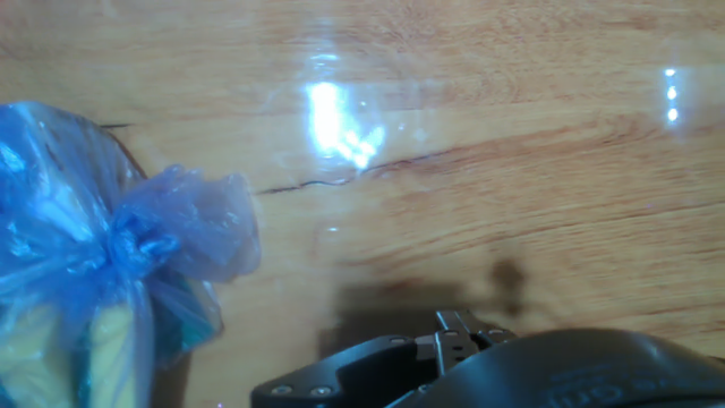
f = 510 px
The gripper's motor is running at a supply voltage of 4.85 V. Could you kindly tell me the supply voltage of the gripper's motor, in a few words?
4.85 V
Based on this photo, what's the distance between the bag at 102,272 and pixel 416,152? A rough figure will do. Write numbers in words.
Twenty-three centimetres
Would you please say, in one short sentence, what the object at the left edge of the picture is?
It is a tied, see-through plastic bag with things inside.
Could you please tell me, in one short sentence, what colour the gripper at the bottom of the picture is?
The gripper is black.
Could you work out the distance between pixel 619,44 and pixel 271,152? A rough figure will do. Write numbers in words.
Twenty-eight centimetres
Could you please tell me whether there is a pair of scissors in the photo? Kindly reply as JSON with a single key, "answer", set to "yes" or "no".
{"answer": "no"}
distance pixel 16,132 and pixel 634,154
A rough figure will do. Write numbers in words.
Forty-three centimetres
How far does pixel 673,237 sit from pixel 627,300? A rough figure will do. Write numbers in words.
Six centimetres
